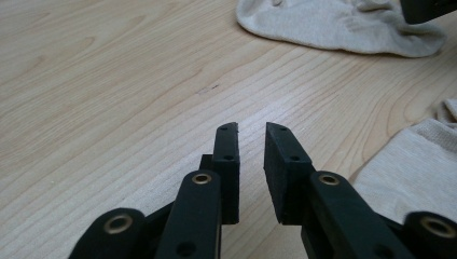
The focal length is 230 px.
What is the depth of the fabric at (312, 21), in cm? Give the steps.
Actual size ≈ 18.2 cm
Opposite edges: (237, 16), (442, 31)
Size in the image = √((442 − 237)² + (31 − 16)²) = 206 px
Depth = focal length × actual size ÷ size in the image = 230 × 18.2 ÷ 206 = 20.3 cm
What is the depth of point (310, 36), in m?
0.205
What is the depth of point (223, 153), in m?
0.080
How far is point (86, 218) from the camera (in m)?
0.121
